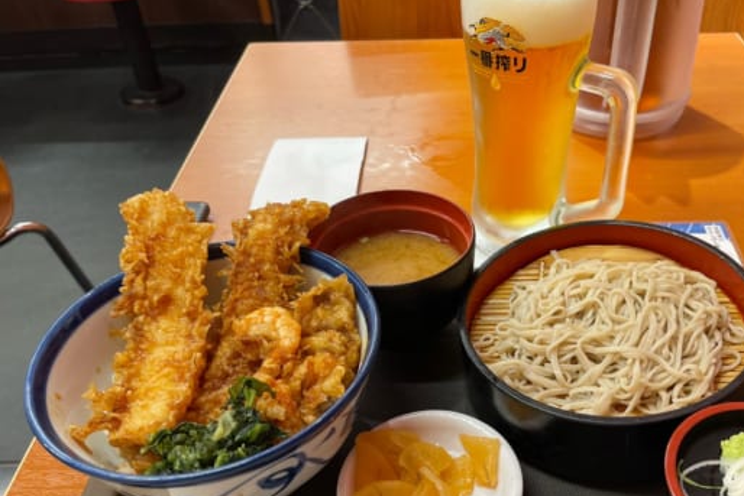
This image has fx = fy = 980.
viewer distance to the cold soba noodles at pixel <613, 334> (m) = 0.548
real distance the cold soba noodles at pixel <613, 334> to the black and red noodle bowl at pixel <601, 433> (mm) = 96
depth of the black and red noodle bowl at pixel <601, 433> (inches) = 18.4
